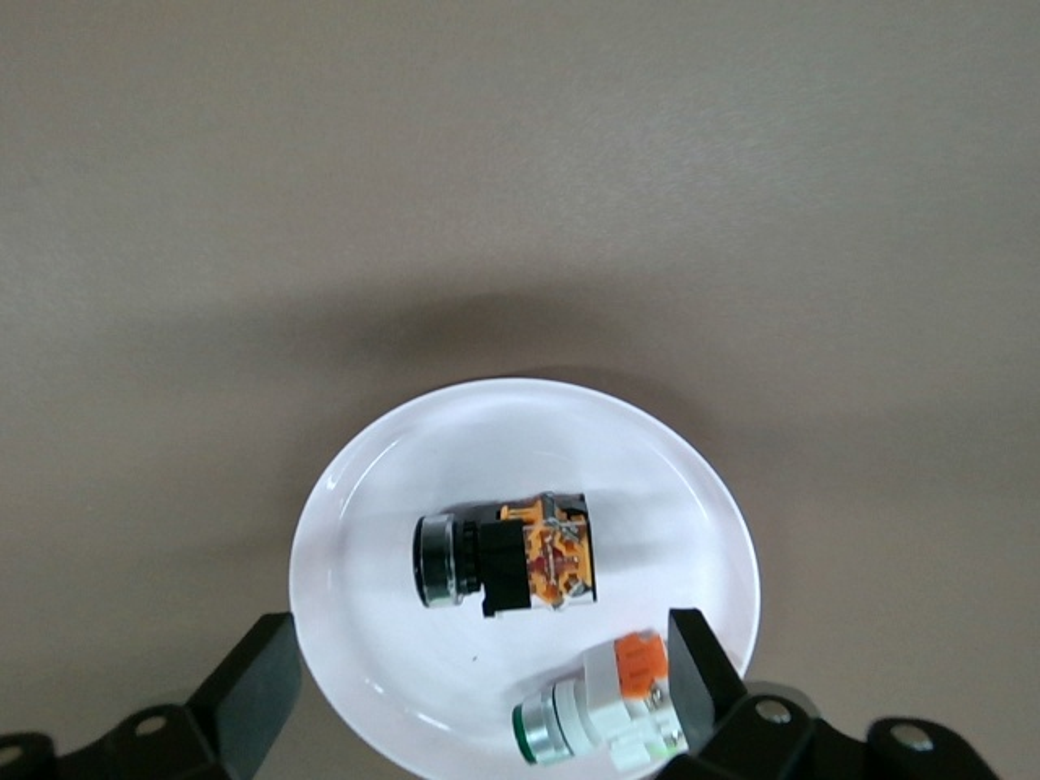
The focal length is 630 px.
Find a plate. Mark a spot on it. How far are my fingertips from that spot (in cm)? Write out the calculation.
Where the fingertips would meet: at (482, 621), depth: about 16.4 cm
Plate: at (424, 681), depth: about 27.6 cm
Ahead = object depth - fingertip depth = 27.6 - 16.4 = 11.2 cm
Right of the fingertips: about -3.3 cm
Down from the fingertips: about 6.8 cm
Distance = sqrt(ahead^2 + right^2 + down^2) = sqrt(11.2^2 + (-3.3)^2 + 6.8^2) = 13.5 cm
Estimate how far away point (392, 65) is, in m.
0.223
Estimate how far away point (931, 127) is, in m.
0.218
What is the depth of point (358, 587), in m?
0.266
